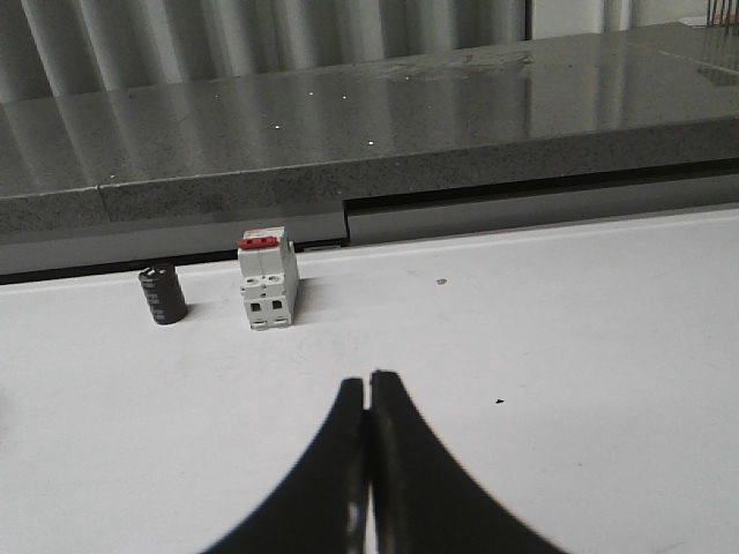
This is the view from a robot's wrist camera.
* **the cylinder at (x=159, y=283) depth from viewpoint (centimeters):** 48
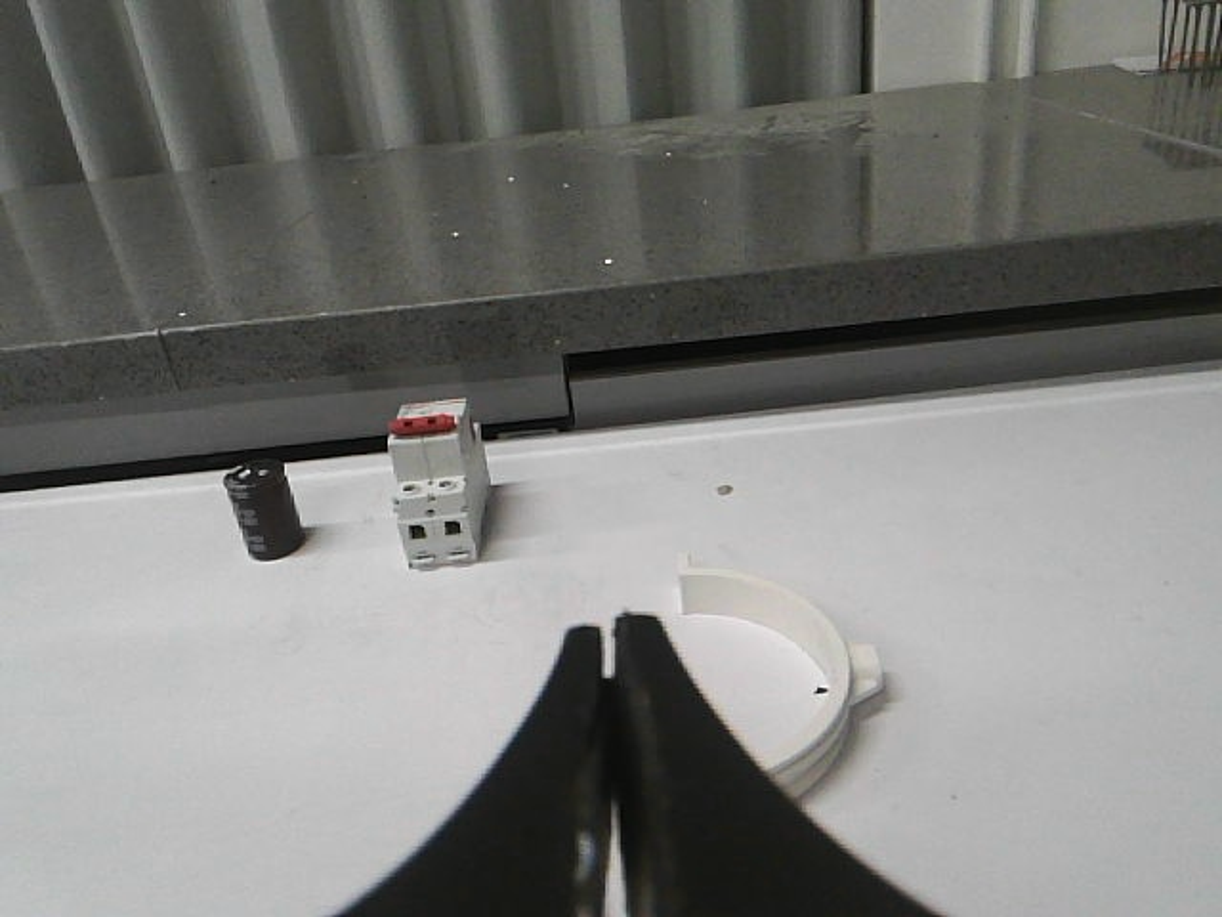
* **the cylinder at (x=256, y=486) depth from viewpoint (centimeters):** 48
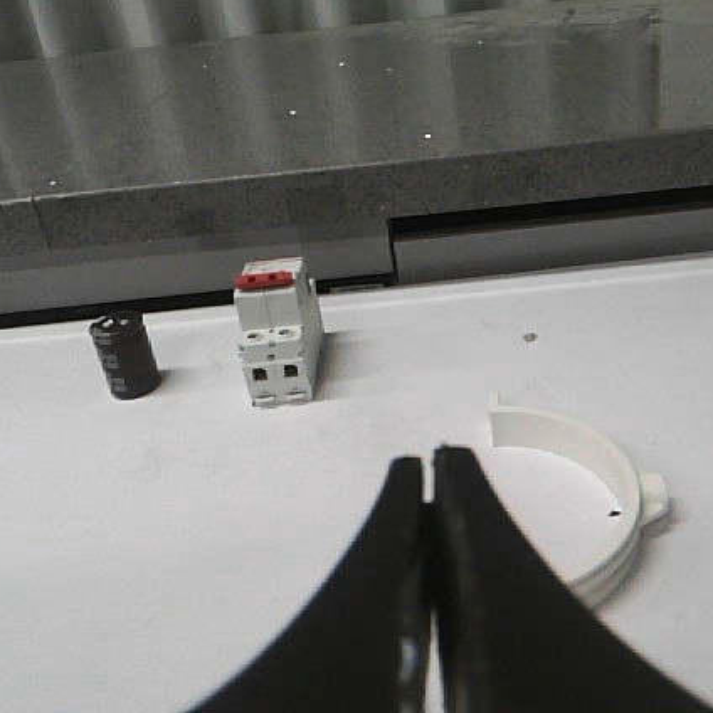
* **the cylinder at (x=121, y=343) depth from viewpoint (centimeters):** 49
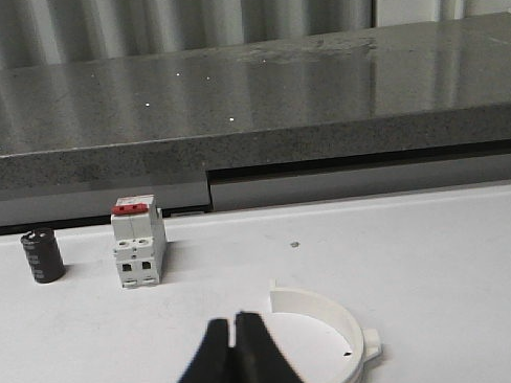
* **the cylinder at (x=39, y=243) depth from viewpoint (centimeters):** 49
